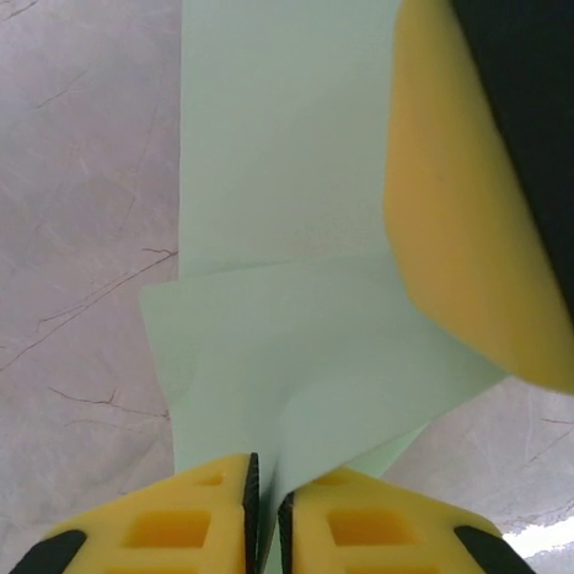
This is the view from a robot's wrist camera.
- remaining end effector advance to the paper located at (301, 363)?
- Along where the gripper points, the separation between its tips and the paper located at (301, 363) is 28 mm.
